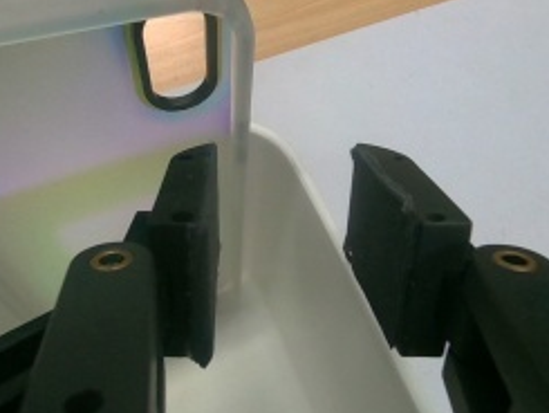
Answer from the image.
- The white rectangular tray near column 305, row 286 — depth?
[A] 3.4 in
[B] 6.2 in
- B
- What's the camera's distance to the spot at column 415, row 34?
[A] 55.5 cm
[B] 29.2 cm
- B
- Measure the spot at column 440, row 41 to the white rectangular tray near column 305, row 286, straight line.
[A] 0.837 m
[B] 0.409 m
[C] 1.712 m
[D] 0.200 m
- D
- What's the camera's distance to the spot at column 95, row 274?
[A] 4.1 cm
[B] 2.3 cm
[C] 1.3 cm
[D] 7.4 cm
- D
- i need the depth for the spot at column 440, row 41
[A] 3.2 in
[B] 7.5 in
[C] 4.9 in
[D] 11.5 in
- D
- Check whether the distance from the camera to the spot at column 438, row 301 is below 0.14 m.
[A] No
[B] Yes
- B
